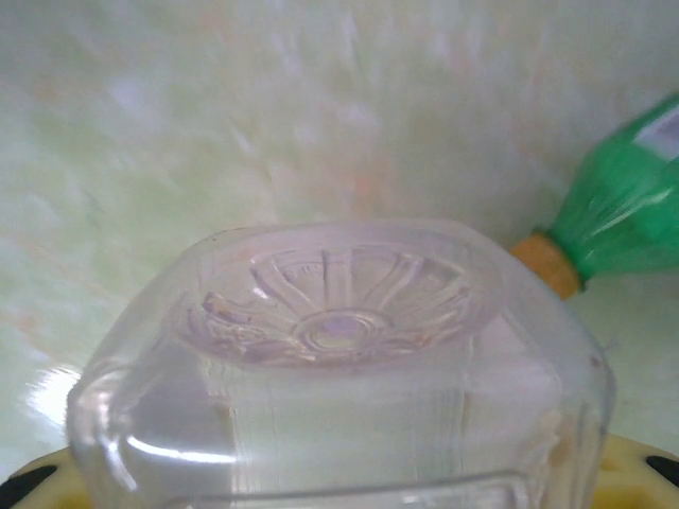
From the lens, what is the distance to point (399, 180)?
20.0 cm

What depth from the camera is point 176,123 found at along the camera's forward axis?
8.18 inches

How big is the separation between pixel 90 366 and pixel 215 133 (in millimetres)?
130

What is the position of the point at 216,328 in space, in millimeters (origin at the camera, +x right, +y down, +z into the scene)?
(-59, 34, 193)

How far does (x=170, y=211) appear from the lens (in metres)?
0.205

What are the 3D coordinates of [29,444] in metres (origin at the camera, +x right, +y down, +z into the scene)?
(-0.154, 0.093, 0.200)

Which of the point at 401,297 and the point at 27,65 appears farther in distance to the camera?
the point at 27,65

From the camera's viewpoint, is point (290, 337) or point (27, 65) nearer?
point (290, 337)

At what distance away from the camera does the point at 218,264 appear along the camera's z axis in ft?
0.655

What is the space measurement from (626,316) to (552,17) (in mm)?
149

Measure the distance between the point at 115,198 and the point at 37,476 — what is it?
0.564 ft

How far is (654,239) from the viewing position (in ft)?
0.482

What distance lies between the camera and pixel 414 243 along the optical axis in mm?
196

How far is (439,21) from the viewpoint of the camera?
204 mm

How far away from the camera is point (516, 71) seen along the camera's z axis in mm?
201

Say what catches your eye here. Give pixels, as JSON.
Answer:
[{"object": "clear plastic bottle", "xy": [340, 362]}]
